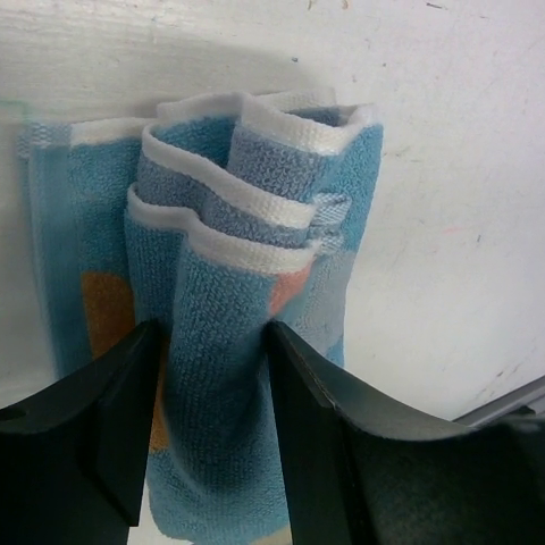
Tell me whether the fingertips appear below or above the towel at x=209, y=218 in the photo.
below
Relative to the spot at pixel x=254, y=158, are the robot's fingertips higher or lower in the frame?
lower
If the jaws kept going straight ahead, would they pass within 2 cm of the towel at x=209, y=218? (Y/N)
N
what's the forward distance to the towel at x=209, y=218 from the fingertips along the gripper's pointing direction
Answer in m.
0.008 m
